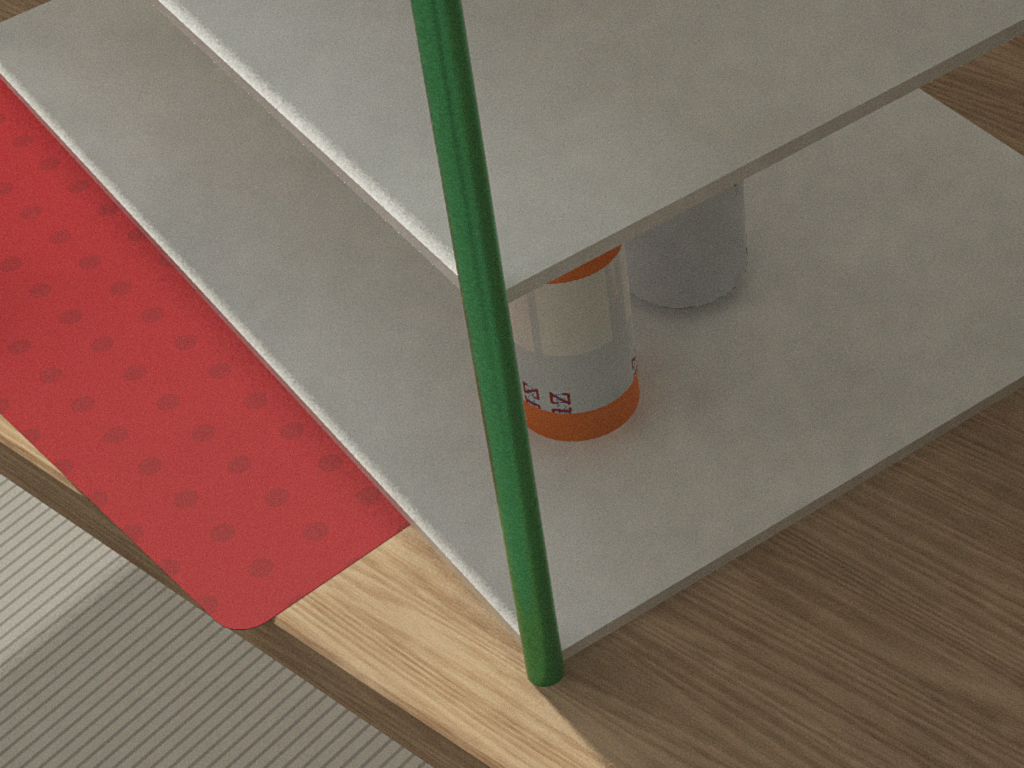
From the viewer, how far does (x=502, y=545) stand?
800mm

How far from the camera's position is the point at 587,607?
0.773 meters

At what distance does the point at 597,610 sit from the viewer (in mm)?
772

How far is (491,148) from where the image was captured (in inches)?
27.52

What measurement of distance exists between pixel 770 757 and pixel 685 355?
0.194 m

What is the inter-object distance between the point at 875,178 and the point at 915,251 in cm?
5.1

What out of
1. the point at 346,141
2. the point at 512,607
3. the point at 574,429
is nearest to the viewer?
the point at 346,141

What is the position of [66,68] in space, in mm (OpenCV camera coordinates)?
(-216, -153, 1062)

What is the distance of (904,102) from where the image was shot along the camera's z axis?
96.6 centimetres

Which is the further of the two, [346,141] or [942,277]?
[942,277]

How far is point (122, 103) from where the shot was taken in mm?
1035

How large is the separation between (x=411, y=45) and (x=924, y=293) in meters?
0.248

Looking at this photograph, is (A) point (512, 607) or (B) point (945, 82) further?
(B) point (945, 82)

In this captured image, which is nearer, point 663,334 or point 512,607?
point 512,607

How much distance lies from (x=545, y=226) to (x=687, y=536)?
0.560 ft

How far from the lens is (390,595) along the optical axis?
796mm

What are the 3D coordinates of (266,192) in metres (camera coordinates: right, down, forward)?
(-0.109, -0.085, 0.971)

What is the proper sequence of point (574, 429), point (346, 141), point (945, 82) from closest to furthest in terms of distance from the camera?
1. point (346, 141)
2. point (574, 429)
3. point (945, 82)

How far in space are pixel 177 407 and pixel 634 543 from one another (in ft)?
0.674

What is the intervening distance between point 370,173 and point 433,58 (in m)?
0.121

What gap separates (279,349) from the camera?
0.893 meters

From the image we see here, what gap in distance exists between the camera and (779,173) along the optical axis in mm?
939

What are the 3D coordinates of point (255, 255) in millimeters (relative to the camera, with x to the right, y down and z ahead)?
(-110, -55, 940)
